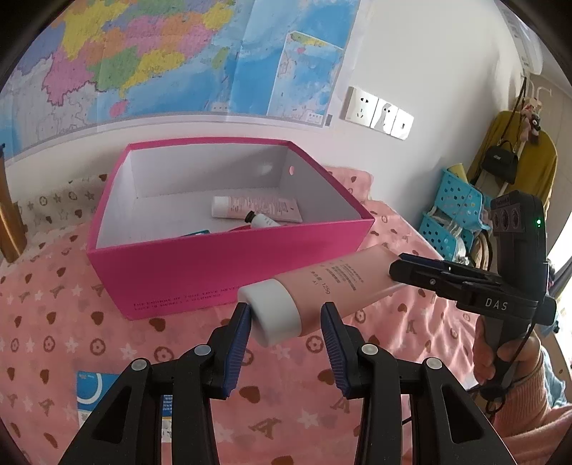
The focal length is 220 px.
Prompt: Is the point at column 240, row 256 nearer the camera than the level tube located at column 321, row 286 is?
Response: no

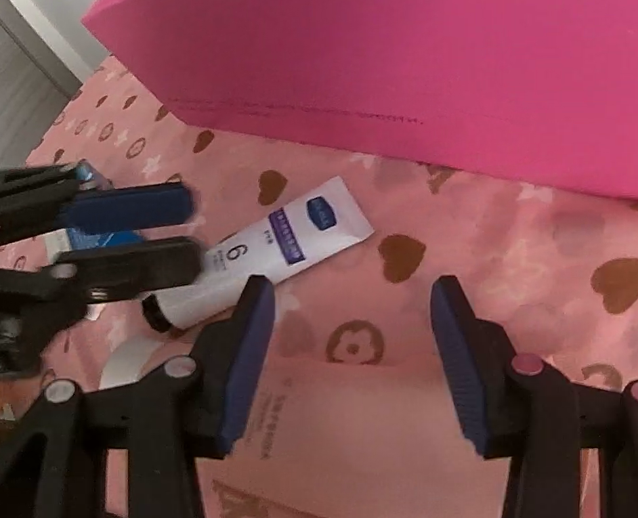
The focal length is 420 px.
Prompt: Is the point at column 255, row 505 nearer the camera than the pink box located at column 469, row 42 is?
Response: no

